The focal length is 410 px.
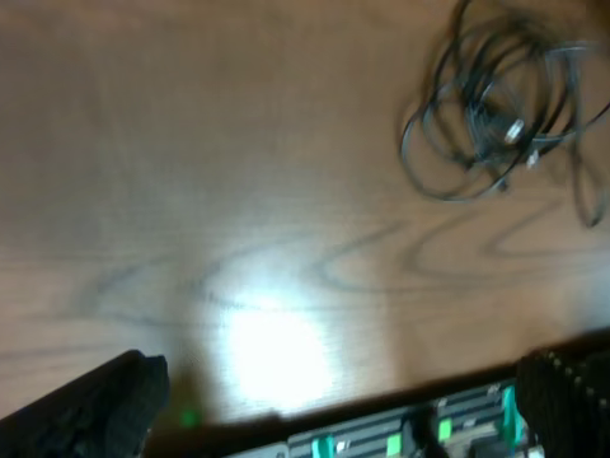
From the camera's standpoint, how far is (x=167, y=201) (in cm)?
35.5

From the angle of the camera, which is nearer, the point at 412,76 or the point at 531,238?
the point at 412,76

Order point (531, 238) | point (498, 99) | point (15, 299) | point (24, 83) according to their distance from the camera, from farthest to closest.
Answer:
point (531, 238)
point (498, 99)
point (15, 299)
point (24, 83)

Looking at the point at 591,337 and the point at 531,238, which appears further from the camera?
the point at 591,337

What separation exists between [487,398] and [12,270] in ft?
1.61

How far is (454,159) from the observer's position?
1.306 ft

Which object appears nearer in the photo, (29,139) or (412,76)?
(29,139)

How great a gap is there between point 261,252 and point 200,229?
5.7cm

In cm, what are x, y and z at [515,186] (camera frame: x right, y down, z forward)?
(22.4, -4.6, 42.0)

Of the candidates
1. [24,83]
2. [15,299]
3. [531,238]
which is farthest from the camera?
[531,238]

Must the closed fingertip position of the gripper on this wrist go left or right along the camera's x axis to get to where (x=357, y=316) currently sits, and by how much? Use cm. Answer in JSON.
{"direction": "right", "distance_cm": 4.6}

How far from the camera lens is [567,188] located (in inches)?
17.13

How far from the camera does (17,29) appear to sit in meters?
0.30

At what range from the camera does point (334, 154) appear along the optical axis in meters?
0.37

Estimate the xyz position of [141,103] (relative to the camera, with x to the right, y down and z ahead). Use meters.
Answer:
(-0.125, -0.097, 0.332)

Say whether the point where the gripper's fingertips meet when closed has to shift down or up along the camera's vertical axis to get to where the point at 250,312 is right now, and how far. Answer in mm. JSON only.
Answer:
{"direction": "down", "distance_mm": 45}

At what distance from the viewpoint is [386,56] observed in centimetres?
35.8

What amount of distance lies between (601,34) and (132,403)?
51.4 centimetres

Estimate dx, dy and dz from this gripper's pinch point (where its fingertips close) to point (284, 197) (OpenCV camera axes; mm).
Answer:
(-26, -62, 279)

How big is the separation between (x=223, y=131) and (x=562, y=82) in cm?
34.3

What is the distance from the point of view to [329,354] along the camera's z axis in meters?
0.43

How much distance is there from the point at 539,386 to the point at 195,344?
13.62 inches

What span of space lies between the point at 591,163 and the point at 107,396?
1.681ft

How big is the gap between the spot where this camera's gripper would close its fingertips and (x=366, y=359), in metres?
0.36

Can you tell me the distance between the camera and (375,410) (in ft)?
1.48

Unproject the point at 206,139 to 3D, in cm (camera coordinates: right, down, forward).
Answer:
(-8.0, -7.4, 34.8)

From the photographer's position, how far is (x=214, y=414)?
41.9 cm
